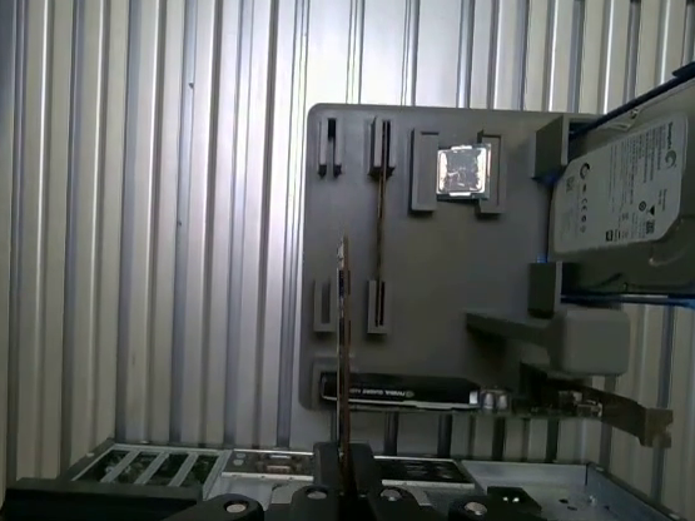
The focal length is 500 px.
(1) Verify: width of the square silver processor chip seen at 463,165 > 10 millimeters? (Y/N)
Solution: Y
